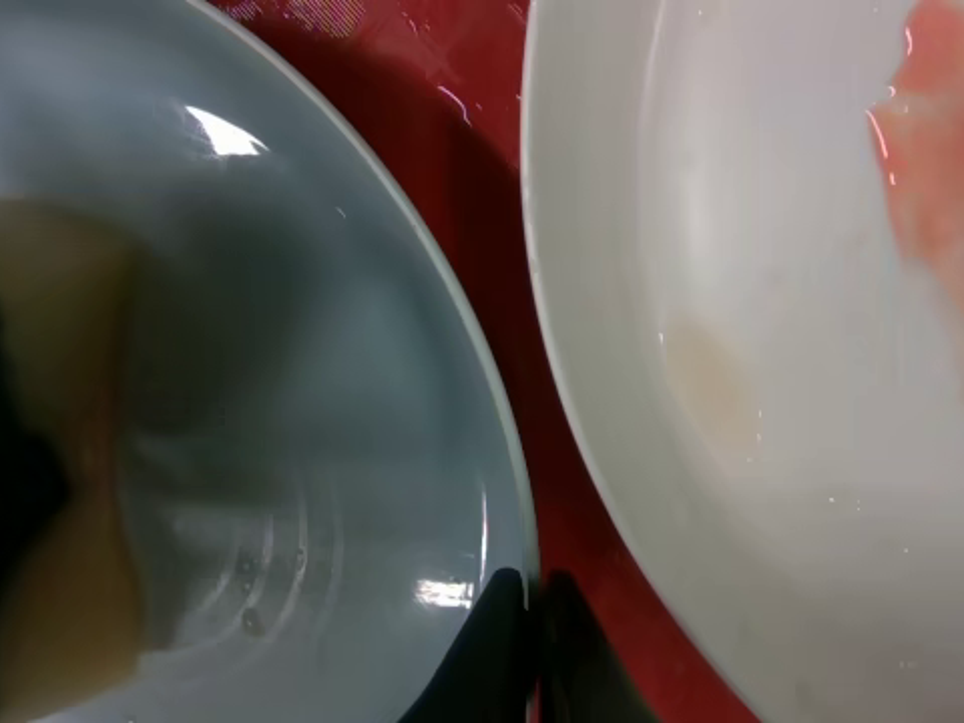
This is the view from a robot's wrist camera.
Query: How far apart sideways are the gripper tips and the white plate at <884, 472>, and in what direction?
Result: right: 51 mm
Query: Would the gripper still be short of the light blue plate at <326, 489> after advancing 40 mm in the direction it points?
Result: no
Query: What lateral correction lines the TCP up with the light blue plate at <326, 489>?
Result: left: 36 mm
